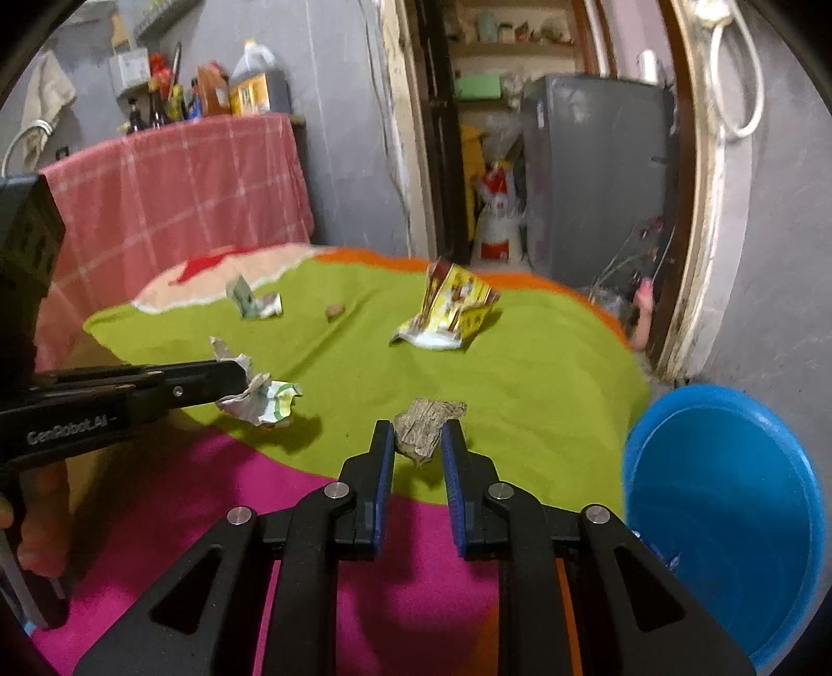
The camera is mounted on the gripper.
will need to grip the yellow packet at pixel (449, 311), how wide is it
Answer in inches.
2in
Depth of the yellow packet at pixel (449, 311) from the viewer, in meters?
0.22m
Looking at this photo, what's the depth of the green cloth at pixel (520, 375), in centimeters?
18cm
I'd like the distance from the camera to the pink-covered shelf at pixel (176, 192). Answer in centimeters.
31cm
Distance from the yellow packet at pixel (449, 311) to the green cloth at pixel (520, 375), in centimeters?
7cm
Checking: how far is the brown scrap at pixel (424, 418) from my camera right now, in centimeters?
13cm
